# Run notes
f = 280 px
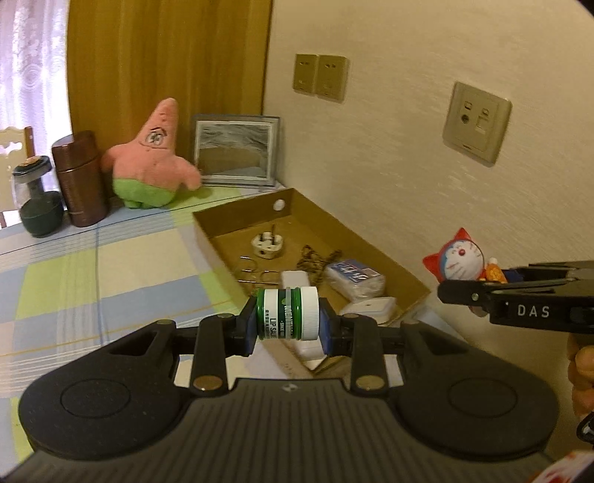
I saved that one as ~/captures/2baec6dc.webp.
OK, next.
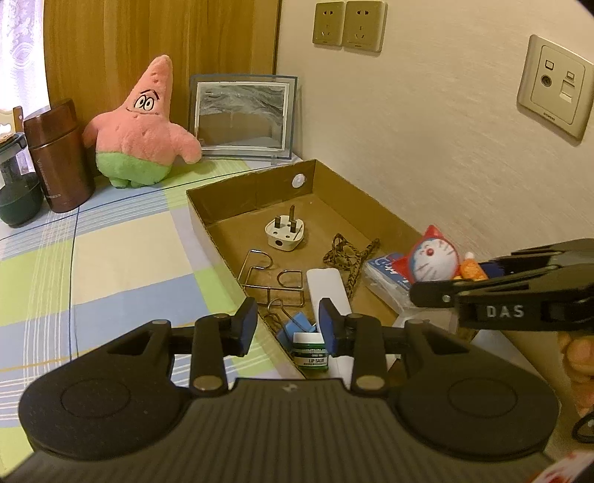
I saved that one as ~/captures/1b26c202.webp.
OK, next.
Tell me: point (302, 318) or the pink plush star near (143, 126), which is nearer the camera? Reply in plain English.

Point (302, 318) is closer to the camera.

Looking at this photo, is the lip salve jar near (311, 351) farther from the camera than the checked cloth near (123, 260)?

No

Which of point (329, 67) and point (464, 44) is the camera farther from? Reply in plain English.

My answer is point (329, 67).

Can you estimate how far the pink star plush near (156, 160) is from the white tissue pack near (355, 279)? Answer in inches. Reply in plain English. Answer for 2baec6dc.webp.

~17.5 inches

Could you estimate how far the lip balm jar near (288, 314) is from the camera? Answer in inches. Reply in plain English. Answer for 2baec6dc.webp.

Somewhere near 5.2 inches.

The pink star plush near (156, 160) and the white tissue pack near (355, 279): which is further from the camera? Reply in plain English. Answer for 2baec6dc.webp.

The pink star plush is deeper.

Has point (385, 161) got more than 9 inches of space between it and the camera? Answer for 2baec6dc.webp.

Yes

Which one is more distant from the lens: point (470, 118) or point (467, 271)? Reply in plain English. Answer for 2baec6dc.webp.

Point (470, 118) is deeper.

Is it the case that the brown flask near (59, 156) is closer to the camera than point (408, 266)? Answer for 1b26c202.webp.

No

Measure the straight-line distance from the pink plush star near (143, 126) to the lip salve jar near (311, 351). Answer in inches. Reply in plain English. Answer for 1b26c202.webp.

Roughly 16.5 inches in a straight line.

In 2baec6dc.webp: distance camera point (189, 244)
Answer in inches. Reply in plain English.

The camera is 19.1 inches from point (189, 244).

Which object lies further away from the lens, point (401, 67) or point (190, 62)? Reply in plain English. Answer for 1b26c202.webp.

Point (190, 62) is deeper.

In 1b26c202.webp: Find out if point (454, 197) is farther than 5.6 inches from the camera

Yes

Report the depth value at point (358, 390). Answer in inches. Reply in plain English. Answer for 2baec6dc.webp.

Close to 2.3 inches.

